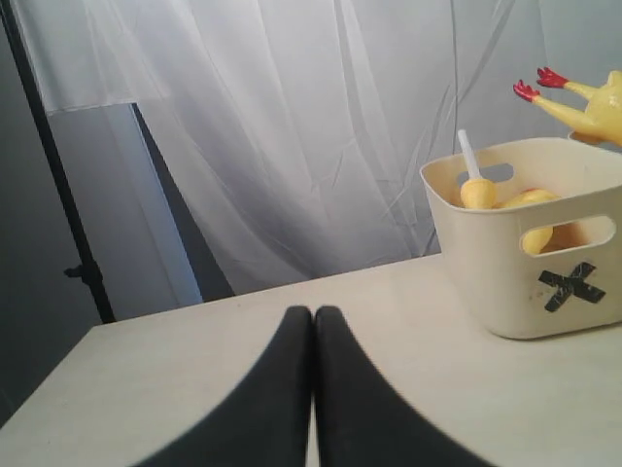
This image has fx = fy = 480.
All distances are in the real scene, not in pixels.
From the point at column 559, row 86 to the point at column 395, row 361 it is 45.2 centimeters.
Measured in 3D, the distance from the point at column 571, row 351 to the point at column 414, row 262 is 27.6 centimeters.
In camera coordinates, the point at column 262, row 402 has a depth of 7.5 centimeters.
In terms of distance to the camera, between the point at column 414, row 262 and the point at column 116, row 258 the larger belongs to the point at column 116, row 258.
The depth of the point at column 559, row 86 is 66.6 centimeters.
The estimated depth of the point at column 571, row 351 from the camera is 43.5 centimeters.
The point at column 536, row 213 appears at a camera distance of 40.3 centimeters.
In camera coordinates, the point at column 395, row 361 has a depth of 48.5 centimeters.
